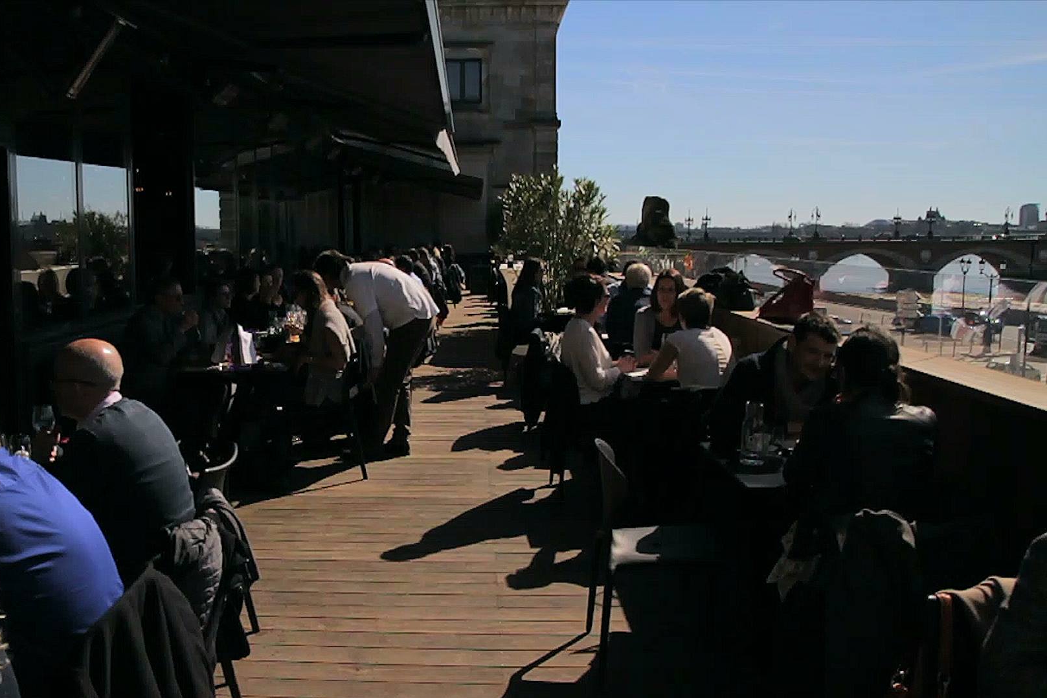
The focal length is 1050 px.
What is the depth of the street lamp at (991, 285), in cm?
888.3
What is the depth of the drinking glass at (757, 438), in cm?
418.0
